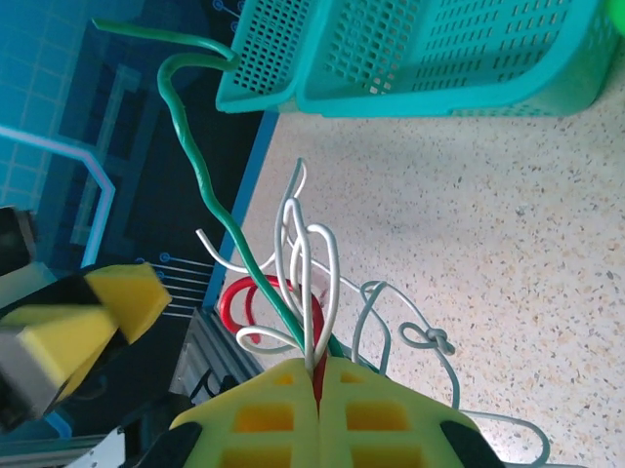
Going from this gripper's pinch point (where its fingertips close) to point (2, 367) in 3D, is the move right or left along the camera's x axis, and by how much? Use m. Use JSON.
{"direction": "left", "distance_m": 0.164}

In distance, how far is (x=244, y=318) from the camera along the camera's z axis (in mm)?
582

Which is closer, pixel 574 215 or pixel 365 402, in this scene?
pixel 365 402

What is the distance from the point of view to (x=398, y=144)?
1.312ft

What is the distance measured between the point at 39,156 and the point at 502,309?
2.108 ft

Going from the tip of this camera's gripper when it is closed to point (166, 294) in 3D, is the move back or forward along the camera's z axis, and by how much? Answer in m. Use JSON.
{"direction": "forward", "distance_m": 0.151}

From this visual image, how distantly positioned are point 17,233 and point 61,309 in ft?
0.25

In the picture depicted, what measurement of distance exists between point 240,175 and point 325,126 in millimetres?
266

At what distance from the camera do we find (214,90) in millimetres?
667

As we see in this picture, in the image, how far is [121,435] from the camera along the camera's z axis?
42.0 centimetres

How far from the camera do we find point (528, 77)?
186mm

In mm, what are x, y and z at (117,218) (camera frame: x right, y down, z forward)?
(-332, -32, 643)

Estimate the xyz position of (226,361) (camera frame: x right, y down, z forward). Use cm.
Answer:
(-13.8, 19.5, 60.1)

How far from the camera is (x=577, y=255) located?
0.25 metres

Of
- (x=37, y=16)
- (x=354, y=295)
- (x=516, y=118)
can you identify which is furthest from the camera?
(x=37, y=16)

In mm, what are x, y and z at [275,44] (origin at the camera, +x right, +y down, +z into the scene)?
(-60, -308, 604)

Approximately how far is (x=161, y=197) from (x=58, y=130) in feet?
0.59

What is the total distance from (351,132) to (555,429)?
0.36m

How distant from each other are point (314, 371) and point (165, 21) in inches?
26.83

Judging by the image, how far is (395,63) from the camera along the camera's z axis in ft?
1.32

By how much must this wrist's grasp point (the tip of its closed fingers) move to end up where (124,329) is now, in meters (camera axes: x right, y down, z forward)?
(-0.130, 0.028, 0.165)

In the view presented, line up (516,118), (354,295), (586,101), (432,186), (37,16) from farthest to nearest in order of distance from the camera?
1. (37,16)
2. (354,295)
3. (432,186)
4. (516,118)
5. (586,101)

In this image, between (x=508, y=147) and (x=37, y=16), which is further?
(x=37, y=16)

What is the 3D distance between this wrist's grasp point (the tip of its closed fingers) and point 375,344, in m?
0.29

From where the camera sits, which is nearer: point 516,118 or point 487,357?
point 487,357

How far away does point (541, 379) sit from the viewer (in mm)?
247

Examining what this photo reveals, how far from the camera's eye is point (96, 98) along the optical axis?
582 millimetres
